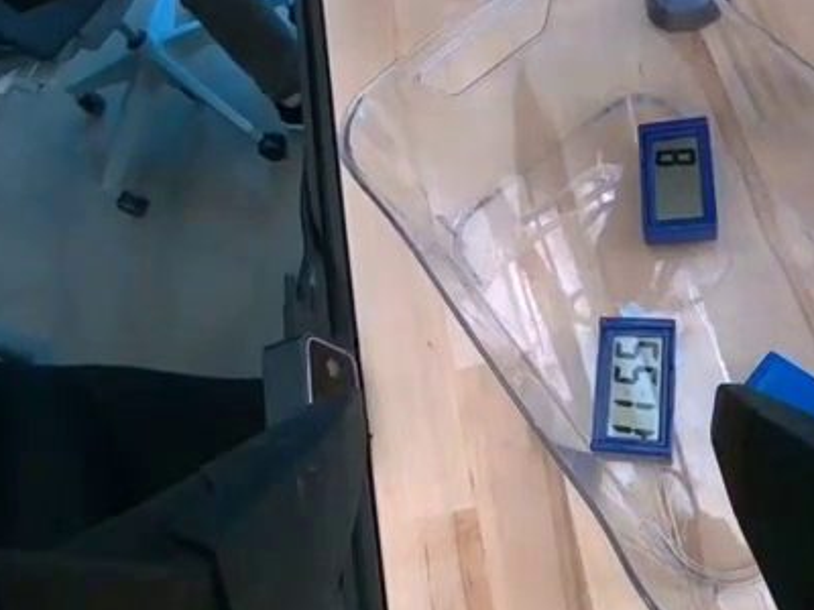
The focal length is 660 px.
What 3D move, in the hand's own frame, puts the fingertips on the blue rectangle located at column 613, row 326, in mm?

46 mm to the right, 63 mm down and 184 mm forward

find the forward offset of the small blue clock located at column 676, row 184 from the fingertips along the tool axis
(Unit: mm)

227 mm

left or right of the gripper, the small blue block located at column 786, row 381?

right

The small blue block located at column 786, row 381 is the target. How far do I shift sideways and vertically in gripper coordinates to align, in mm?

113 mm to the right and 73 mm down

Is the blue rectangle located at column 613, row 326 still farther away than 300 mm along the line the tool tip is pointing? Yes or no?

no

